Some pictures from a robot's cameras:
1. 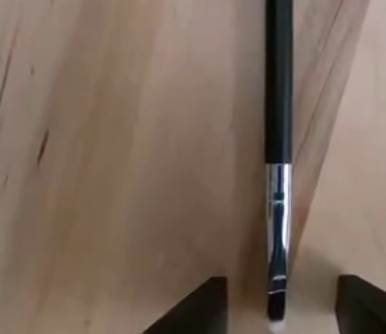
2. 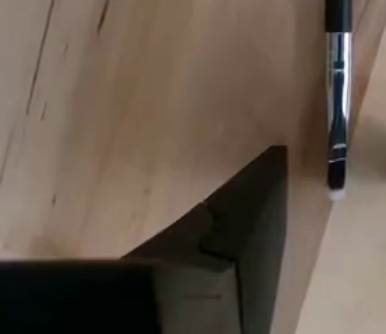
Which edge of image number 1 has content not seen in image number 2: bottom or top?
top
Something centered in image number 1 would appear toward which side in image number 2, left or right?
right
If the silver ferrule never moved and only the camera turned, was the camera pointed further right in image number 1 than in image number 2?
yes
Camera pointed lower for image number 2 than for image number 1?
yes
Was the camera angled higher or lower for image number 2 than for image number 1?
lower
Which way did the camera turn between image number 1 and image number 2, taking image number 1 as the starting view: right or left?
left
